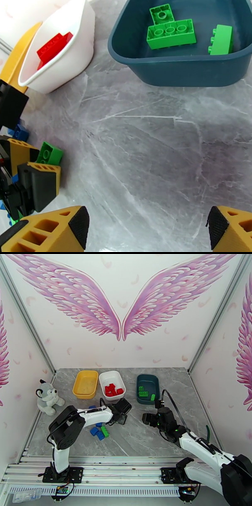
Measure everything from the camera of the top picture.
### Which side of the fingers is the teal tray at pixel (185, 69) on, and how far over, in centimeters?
right 3.2

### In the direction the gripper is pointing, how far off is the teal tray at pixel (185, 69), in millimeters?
99

